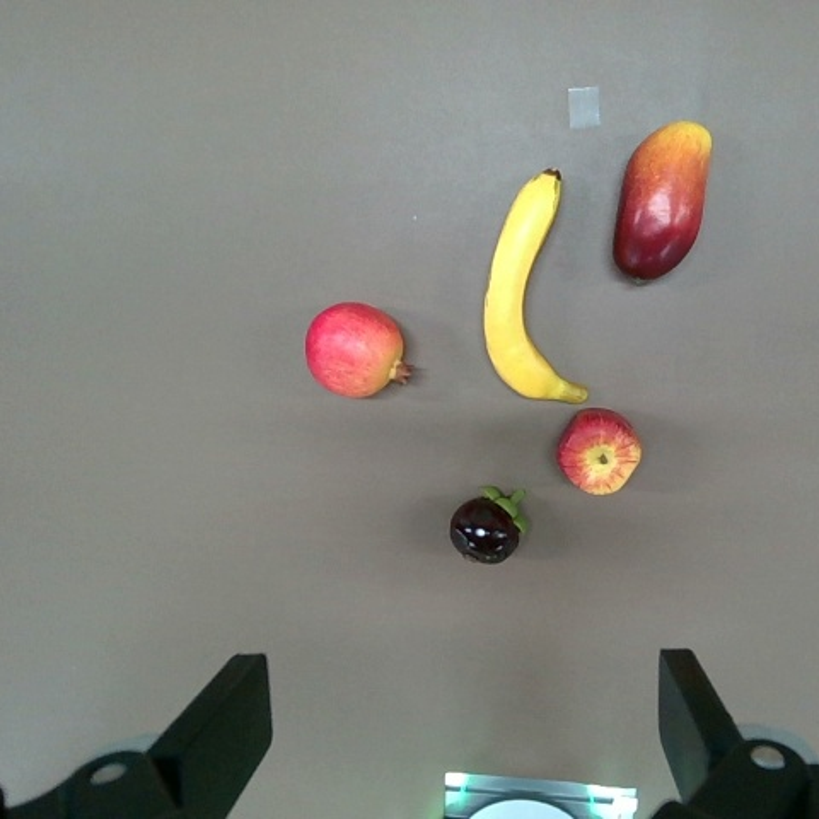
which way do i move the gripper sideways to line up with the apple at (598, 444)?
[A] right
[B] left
A
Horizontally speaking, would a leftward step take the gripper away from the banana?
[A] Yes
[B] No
A
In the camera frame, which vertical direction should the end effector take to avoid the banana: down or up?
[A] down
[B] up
A
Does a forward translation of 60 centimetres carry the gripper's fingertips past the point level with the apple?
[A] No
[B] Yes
B
